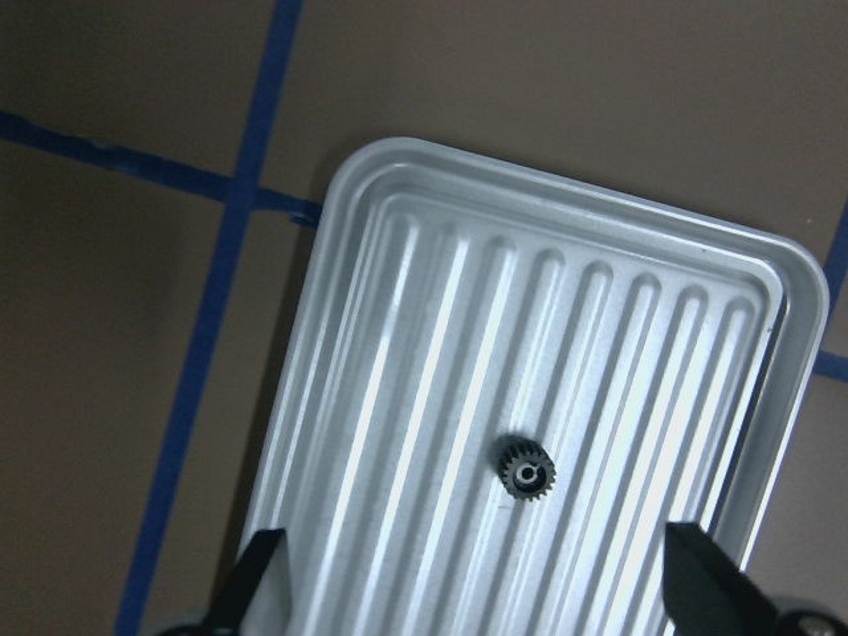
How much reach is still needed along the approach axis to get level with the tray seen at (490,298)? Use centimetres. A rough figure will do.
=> 9 centimetres along the approach axis.
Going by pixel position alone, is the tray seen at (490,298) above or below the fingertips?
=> The tray seen at (490,298) appears above the fingertips in the camera image.
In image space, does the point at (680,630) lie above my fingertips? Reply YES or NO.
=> NO.
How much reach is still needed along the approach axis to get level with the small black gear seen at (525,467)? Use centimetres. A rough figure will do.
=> 8 centimetres along the approach axis.
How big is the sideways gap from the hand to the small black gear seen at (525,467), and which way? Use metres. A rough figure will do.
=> Around 0.03 metres right.
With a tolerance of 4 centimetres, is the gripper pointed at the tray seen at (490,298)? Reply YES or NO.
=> NO
